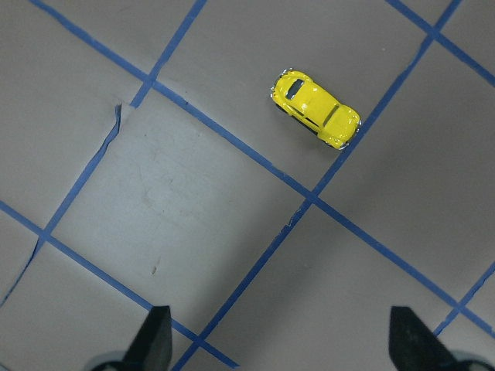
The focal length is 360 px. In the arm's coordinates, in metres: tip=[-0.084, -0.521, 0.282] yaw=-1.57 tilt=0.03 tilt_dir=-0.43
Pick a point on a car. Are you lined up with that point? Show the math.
Car: at (296, 94)
Spot straight below the gripper: (258, 212)
Gap right in the picture ≈ 0.044 m
Gap up in the picture ≈ 0.138 m
Picture right, in the arm's axes = (cos(yaw), sin(yaw)) = (cos(-1.57), sin(-1.57)) = (0.001, -1.000)
Picture up, in the arm's axes = (-sin(yaw), cos(yaw)) = (1.000, 0.001)
Move = gap right × picture right + gap up × picture up = 0.044 × (0.001, -1.000) + 0.138 × (1.000, 0.001) = (0.138, -0.044) m
Target = tip + move = (-0.084, -0.521) + (0.138, -0.044) = (0.054, -0.565) m
Distance to move = √(0.138² + (-0.044)²) = 0.145 m
Lined up (within 0.02 m)? 0.145 ≥ 0.02, so no
